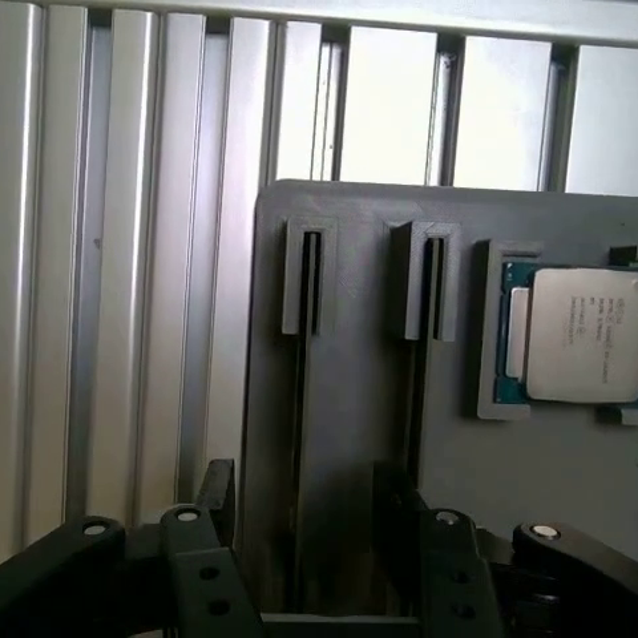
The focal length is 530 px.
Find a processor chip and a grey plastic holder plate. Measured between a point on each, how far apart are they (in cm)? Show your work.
Processor chip: at (589, 313), depth ≈ 16.2 cm
Grey plastic holder plate: at (509, 465), depth ≈ 17.9 cm
Offset across the image ≈ 5.5 cm
Depth offset = 17.9 - 16.2 = 1.7 cm
Distance = sqrt(offset across the image^2 + depth offset^2) = sqrt(5.5^2 + 1.7^2) = 5.8 cm
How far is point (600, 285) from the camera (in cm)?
16.2
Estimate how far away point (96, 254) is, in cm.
18.4
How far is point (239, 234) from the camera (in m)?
0.181
